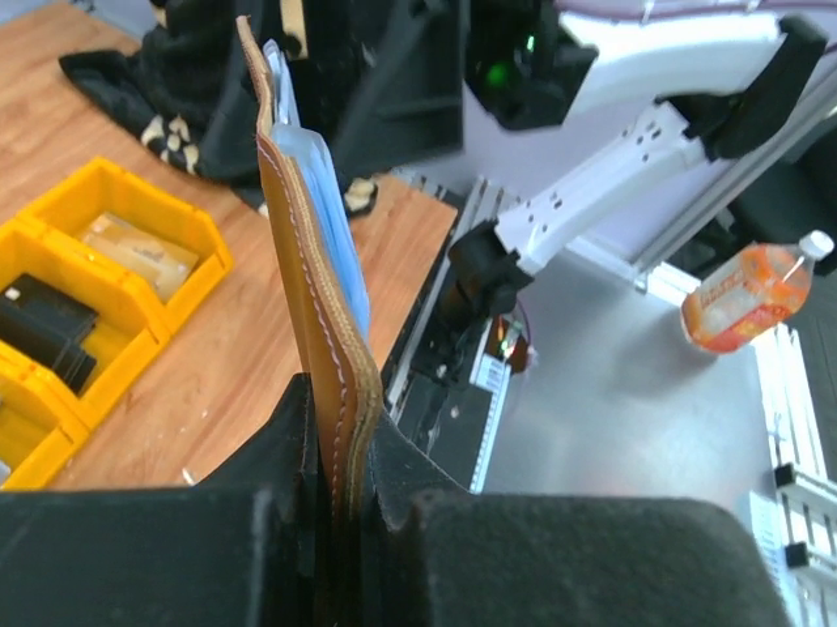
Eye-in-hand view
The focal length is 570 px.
> What's the actual width across the orange bottle at [752, 293]?
a: 3.7 cm
b: 10.1 cm
c: 6.2 cm
b
> distance from camera to the orange bottle at [752, 293]?
a: 73.7 cm
b: 245.6 cm
c: 134.5 cm
d: 40.4 cm
a
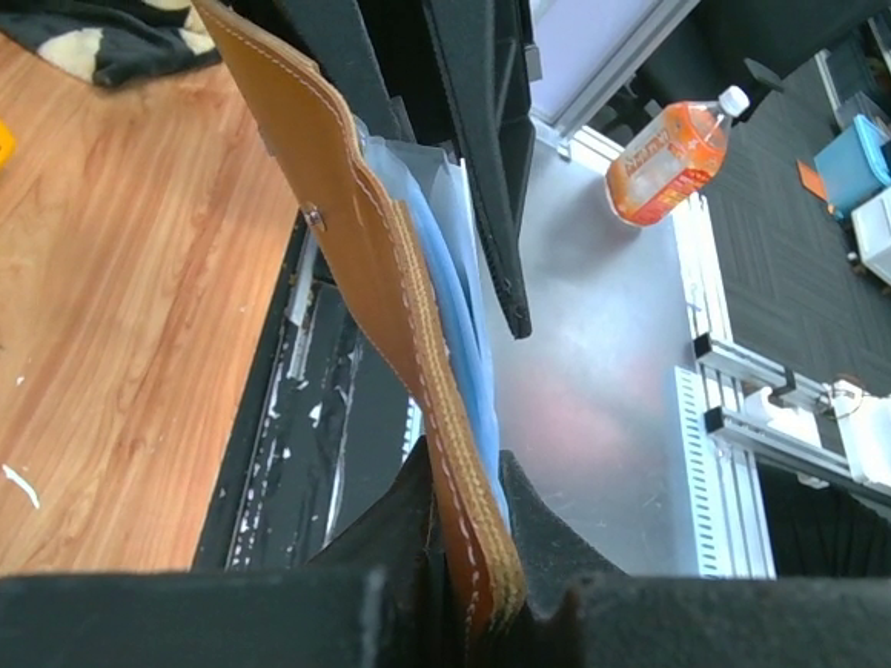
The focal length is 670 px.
> distance from camera to the orange bottle at [669, 162]?
a: 459.0 cm
b: 145.1 cm
c: 81.6 cm
d: 258.0 cm
c
